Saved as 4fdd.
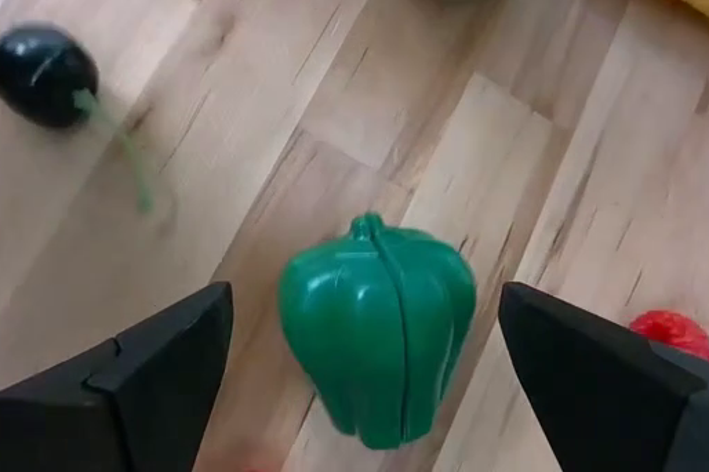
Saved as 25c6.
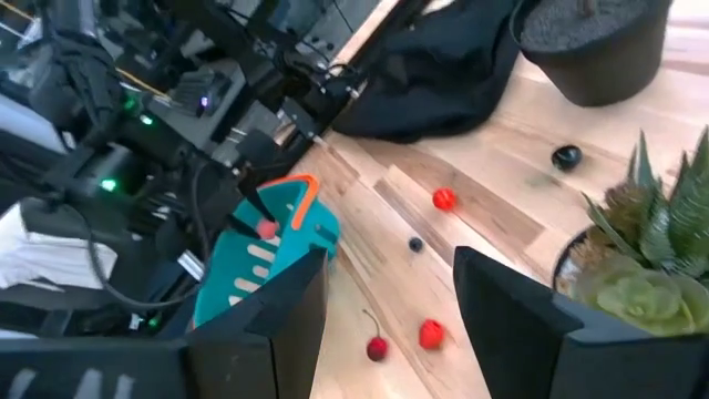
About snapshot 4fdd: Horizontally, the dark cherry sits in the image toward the left.
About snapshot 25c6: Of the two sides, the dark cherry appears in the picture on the right.
